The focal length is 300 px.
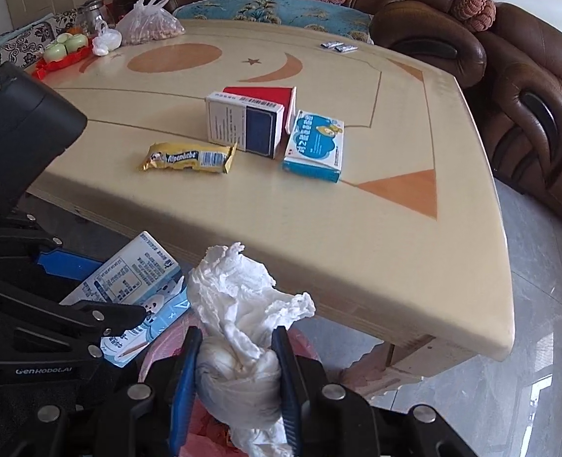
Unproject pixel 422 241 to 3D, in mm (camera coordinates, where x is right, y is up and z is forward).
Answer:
(148, -10, 290)

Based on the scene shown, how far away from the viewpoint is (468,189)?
35.7 cm

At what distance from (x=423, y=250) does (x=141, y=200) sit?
11.46 inches

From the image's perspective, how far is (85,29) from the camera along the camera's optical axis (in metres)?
0.662

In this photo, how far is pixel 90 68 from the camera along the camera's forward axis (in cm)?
54.0

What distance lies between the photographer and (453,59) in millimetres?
923

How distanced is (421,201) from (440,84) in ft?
1.617

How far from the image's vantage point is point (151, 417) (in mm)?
62

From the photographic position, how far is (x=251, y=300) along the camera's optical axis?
0.416 ft

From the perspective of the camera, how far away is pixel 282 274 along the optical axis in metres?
0.271

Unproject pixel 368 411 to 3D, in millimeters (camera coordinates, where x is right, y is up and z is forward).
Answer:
(24, -45, 65)

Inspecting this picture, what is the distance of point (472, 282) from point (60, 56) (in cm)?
97.0

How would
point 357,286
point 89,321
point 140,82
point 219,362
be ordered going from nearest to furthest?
1. point 219,362
2. point 89,321
3. point 357,286
4. point 140,82

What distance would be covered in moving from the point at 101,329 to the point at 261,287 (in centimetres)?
8.0

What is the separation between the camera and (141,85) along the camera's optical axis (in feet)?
1.511

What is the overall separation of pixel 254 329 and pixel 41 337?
0.282 feet

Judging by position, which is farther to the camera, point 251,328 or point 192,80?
point 192,80

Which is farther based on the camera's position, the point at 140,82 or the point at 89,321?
the point at 140,82

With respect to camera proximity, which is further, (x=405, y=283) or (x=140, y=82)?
(x=140, y=82)

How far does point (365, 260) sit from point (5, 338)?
0.866 ft

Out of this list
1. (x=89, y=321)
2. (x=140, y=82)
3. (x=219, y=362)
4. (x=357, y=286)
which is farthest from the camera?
(x=140, y=82)

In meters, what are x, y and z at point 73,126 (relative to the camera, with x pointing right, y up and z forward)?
(-0.056, 0.030, 0.066)

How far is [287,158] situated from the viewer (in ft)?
1.012
